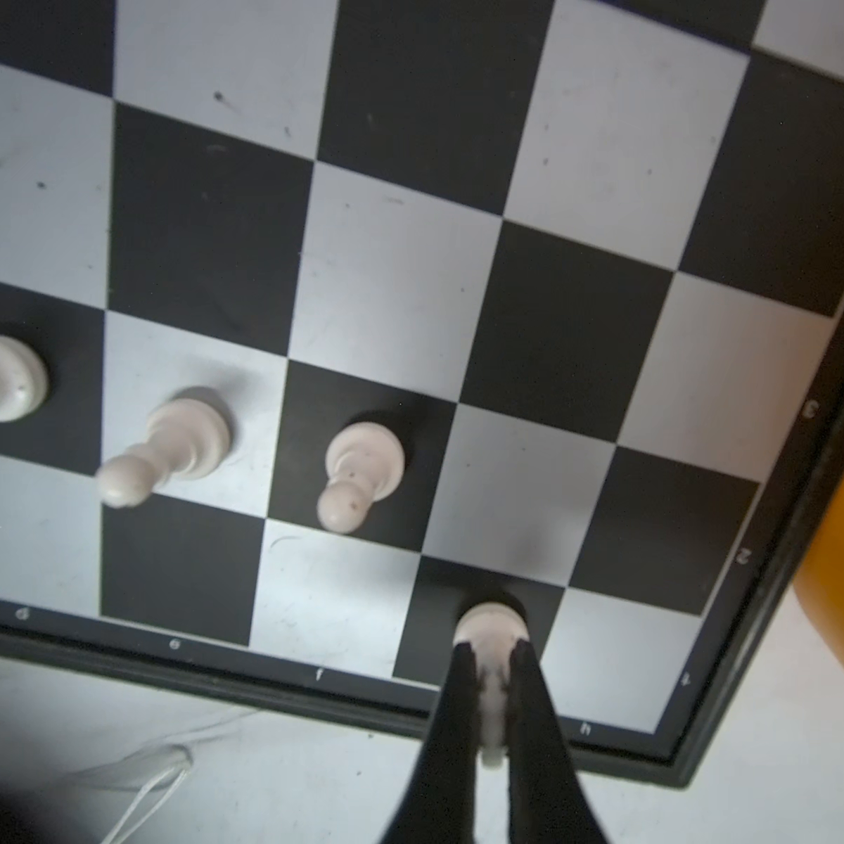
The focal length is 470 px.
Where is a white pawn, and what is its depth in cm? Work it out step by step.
Pixel: (367, 458)
Endpoints: (327, 473), (398, 485)
Size in pixels = √((398 - 327)² + (485 - 473)²) = 72 px
Physical size ≈ 1.5 cm
Distance = focal length · physical size / size in pixels = 470 · 1.5 / 72 = 9.8 cm
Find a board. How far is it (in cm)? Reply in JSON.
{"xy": [540, 233], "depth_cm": 9.1}
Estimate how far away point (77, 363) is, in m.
0.096
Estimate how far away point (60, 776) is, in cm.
15.4
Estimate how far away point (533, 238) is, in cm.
9.1
